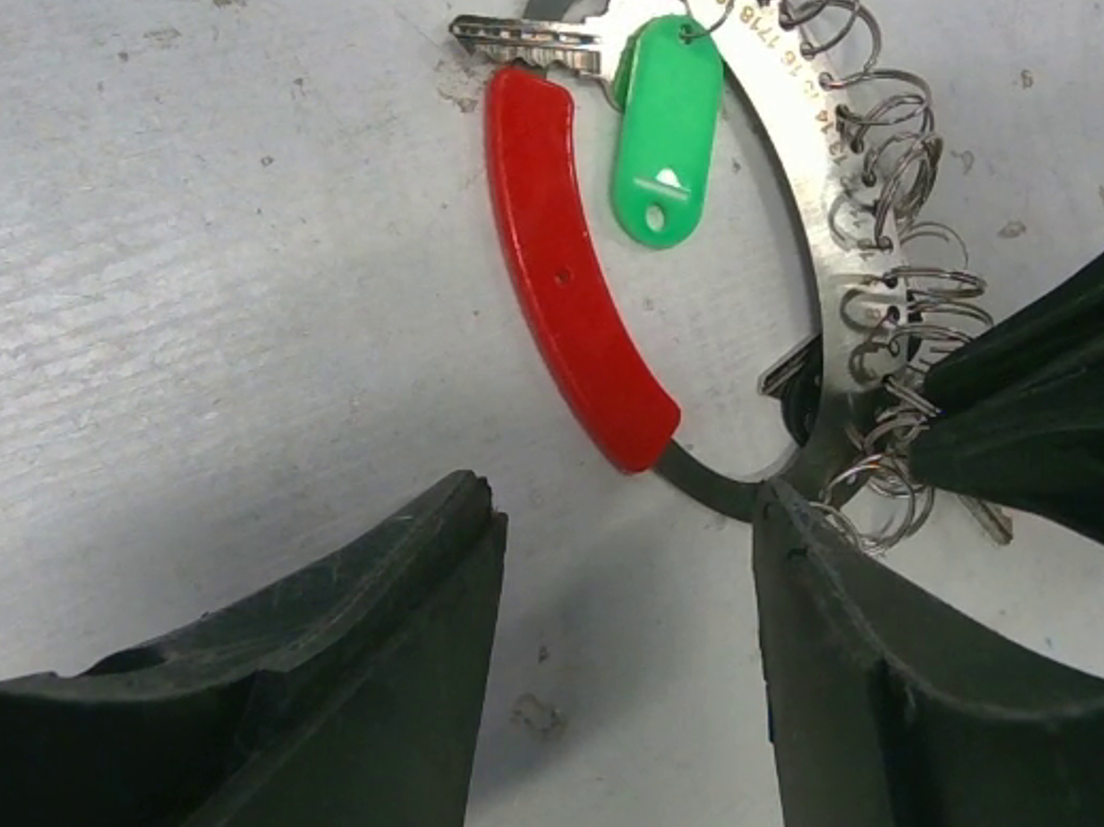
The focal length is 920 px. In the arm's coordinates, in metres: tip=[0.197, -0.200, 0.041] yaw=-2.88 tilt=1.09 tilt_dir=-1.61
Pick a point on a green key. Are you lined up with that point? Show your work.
Green key: pixel (673, 73)
Where the gripper would land if lowered vertically: (542, 493)
Offset right in the picture ≈ 0.024 m
Offset up in the picture ≈ 0.088 m
Picture right, in the arm's axes = (cos(yaw), sin(yaw)) = (cos(-2.88), sin(-2.88)) = (-0.966, -0.259)
Picture up, in the arm's axes = (-sin(yaw), cos(yaw)) = (0.259, -0.966)
Move = offset right × picture right + offset up × picture up = 0.024 × (-0.966, -0.259) + 0.088 × (0.259, -0.966) = (0.000, -0.091) m
New position = tip + move = (0.197, -0.200) + (0.000, -0.091) = (0.197, -0.291) m
Distance to move = √(0.000² + (-0.091)²) = 0.091 m
Lined up (within 0.02 m)? 0.091 ≥ 0.02, so no
